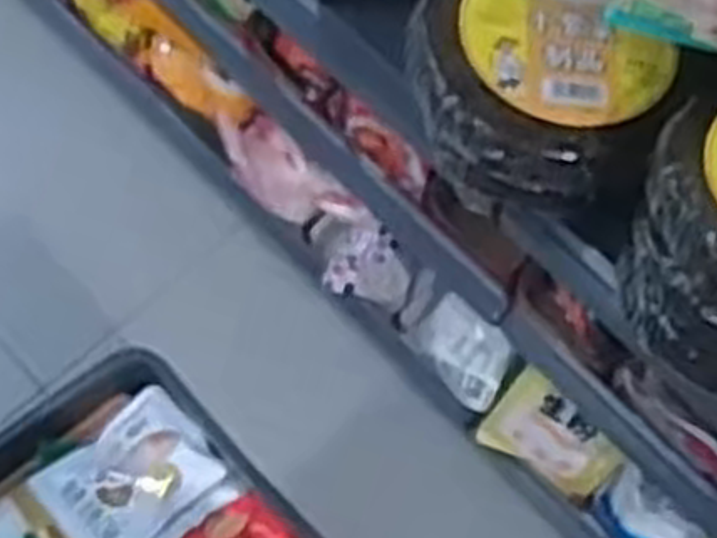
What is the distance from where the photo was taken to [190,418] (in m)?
1.166

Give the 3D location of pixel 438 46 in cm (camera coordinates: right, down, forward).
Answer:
(5.5, -15.3, 91.3)

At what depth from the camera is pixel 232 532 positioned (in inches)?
43.97

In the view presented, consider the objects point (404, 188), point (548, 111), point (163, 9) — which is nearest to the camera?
point (548, 111)

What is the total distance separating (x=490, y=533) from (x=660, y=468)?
331 millimetres

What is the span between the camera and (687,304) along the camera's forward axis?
2.810 feet

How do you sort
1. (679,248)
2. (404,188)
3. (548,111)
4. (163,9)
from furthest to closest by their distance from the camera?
(163,9) → (404,188) → (548,111) → (679,248)

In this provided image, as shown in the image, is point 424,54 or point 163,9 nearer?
point 424,54

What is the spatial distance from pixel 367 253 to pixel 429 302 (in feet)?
0.297

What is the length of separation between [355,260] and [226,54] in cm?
26.3

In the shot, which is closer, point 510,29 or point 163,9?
point 510,29

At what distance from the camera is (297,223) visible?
5.133 ft

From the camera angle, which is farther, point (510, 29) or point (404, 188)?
point (404, 188)

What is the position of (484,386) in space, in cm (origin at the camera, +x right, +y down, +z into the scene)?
(13.7, 12.7, 142.7)

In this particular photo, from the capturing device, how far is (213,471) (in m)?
1.150

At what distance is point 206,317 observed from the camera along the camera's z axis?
1.780m

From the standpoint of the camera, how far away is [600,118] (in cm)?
90.2

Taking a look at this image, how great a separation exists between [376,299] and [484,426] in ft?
0.660

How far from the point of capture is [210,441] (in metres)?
1.160

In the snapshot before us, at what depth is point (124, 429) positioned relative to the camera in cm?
116.4

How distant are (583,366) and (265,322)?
2.040ft

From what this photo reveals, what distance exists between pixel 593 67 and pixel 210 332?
95.9 centimetres

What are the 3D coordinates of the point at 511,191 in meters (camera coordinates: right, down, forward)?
(0.113, -0.057, 0.972)
